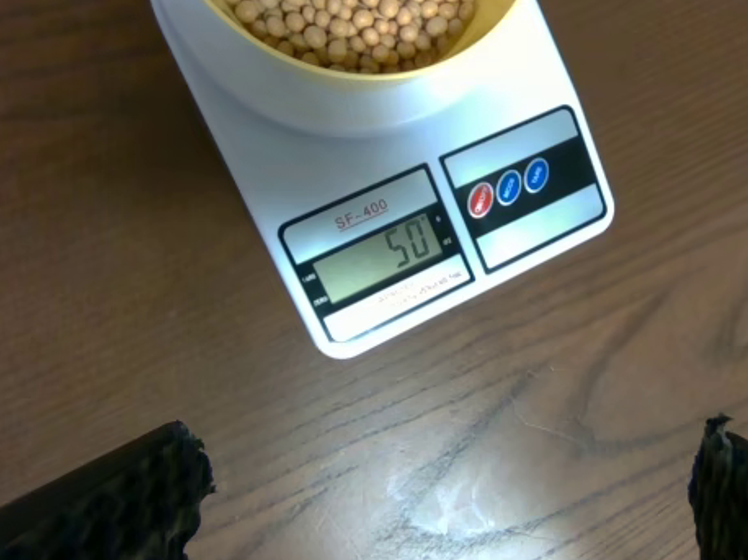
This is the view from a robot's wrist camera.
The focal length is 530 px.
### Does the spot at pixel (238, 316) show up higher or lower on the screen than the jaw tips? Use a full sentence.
The spot at pixel (238, 316) is higher in the picture.

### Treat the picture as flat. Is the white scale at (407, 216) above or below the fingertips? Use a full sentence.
In the picture, the white scale at (407, 216) is above the fingertips.

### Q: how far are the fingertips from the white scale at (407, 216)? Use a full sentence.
From the end effector fingertips to the white scale at (407, 216) it is 14.2 cm.

